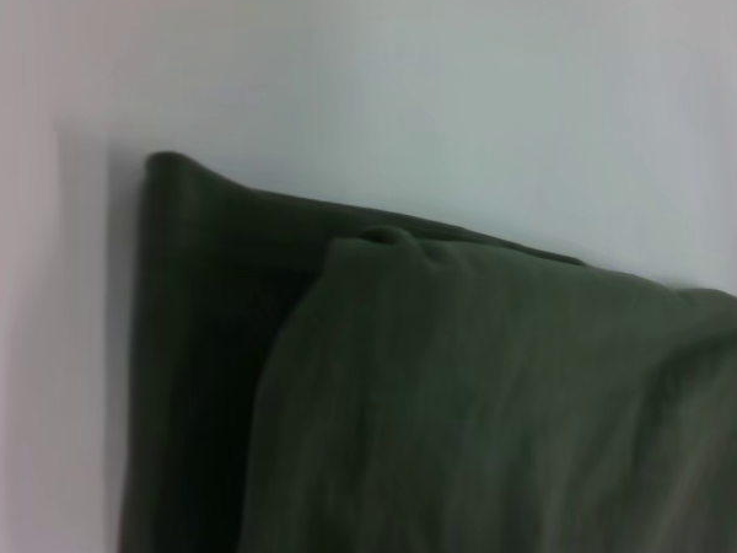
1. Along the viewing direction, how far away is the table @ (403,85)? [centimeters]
23.6 cm
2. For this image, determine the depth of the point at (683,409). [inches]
13.4 in
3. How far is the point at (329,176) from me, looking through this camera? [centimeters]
20.8 cm
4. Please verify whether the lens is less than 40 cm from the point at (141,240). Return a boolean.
true
